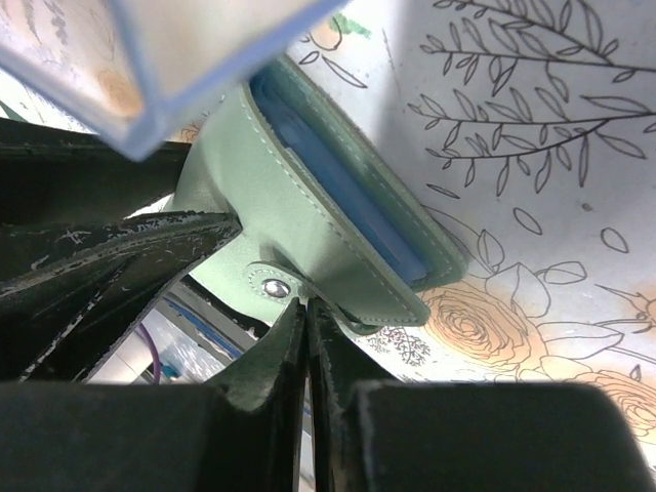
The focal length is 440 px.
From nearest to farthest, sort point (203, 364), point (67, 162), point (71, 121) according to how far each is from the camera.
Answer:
point (67, 162)
point (71, 121)
point (203, 364)

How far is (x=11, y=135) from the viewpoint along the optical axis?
11.4 cm

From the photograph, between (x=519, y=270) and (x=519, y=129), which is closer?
(x=519, y=129)

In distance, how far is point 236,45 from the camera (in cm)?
10.8

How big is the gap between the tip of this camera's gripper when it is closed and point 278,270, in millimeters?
17

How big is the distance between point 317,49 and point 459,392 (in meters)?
0.084

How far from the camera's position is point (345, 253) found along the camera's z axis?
0.117 m

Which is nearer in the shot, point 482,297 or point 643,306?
point 643,306

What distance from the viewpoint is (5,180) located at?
4.58 inches

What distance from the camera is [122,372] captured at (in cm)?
68.9

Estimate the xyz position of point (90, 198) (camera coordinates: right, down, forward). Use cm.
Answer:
(-7.6, -1.5, 13.7)

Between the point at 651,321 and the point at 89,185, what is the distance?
0.148m

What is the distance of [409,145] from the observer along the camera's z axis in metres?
0.098

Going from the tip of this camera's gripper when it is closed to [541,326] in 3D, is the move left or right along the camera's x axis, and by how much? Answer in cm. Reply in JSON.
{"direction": "right", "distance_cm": 6.0}

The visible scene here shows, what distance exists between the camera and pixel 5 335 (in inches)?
4.60

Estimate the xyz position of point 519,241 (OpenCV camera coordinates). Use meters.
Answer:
(0.041, -0.001, 0.098)

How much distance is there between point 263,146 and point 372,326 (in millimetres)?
64

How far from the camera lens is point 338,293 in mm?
132

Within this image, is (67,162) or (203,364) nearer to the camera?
(67,162)

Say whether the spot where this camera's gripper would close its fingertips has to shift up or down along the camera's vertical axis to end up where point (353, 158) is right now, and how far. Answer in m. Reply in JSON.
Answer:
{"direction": "up", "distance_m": 0.041}

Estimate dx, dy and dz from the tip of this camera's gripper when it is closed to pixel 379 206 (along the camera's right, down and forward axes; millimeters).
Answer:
(20, -30, -35)

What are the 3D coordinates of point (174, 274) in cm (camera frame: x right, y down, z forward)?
(-5.1, 0.9, 14.4)

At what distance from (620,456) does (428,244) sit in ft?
0.271

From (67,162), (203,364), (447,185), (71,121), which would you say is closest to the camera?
(447,185)

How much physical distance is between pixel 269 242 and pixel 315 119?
0.150 feet

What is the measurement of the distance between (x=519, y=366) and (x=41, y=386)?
124mm

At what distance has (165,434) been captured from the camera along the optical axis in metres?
0.031
